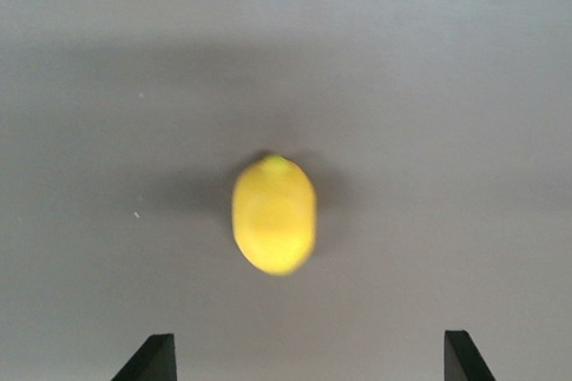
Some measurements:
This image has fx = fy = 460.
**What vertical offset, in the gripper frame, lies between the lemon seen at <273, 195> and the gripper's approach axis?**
up by 2.8 centimetres

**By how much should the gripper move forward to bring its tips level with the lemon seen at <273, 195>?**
15.2 centimetres

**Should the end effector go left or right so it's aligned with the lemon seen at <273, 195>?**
left

